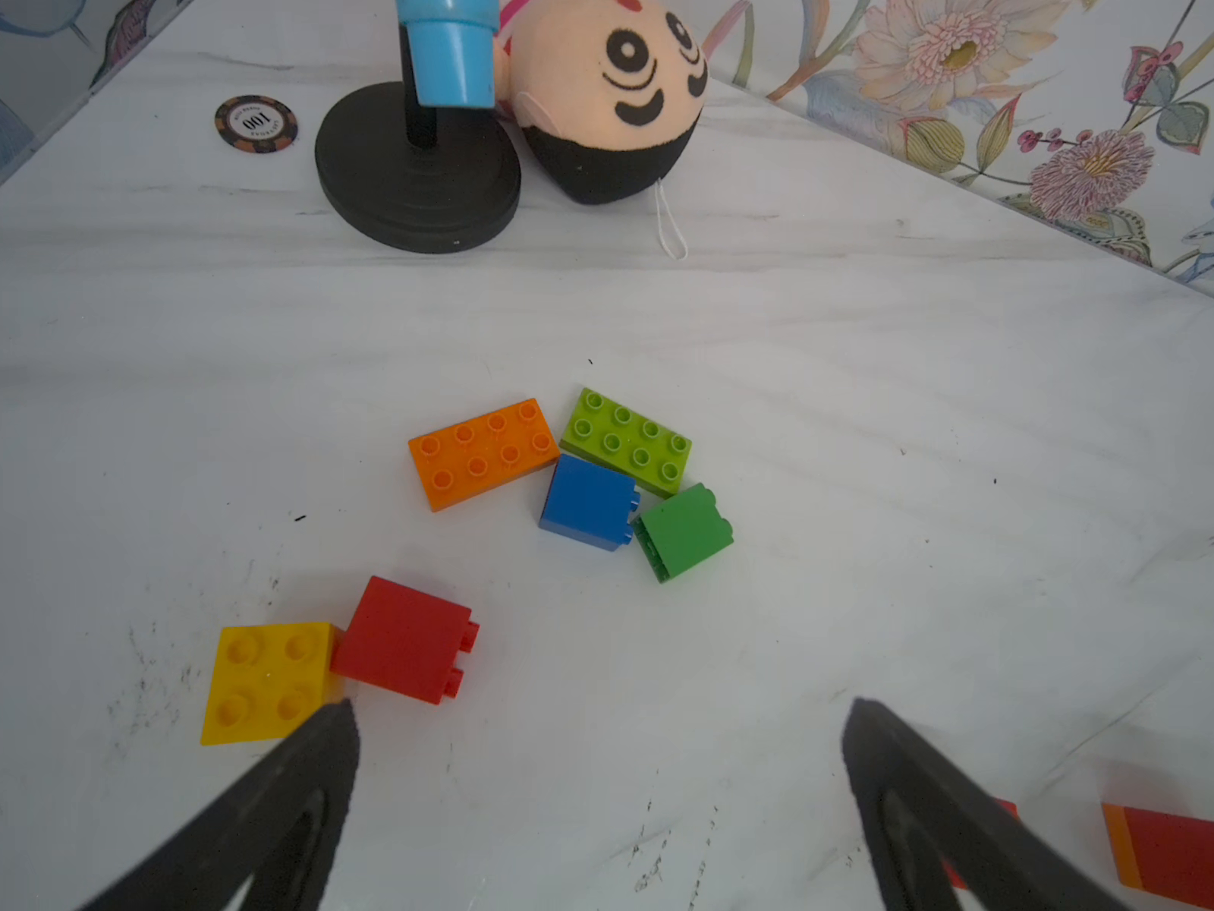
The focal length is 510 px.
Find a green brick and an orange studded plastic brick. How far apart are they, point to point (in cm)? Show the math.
Green brick: pixel (612, 438), depth ≈ 25.3 cm
Orange studded plastic brick: pixel (496, 447), depth ≈ 23.7 cm
Gap in the image plane ≈ 5.4 cm
Depth gap = 25.3 − 23.7 = 1.6 cm
Straight-line distance = √(gap in the image plane² + depth gap²) = √(5.4² + 1.6²) = 5.6 cm
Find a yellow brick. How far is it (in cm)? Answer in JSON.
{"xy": [273, 681], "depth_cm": 15.9}
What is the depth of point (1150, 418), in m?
0.39
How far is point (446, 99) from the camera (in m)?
0.16
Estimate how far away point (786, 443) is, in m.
0.29
